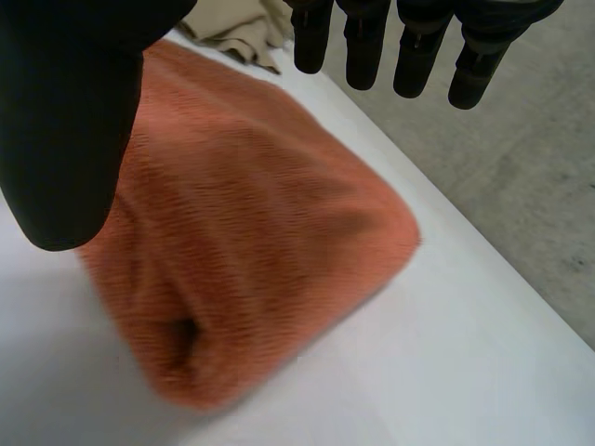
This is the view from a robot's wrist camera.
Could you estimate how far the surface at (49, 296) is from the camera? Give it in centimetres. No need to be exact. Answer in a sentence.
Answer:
From the viewpoint of this photo, the surface at (49, 296) is 14 centimetres away.
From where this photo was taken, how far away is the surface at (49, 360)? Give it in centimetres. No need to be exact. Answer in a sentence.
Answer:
From the lens, the surface at (49, 360) is about 12 centimetres away.
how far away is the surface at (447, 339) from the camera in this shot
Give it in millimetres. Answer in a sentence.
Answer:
The range from the camera to the surface at (447, 339) is 278 millimetres.
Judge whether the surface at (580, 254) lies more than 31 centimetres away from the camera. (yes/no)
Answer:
Yes.
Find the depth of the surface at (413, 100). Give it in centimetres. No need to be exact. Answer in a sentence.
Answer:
The surface at (413, 100) sits 72 centimetres from the camera.
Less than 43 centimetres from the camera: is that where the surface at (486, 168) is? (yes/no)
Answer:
No.
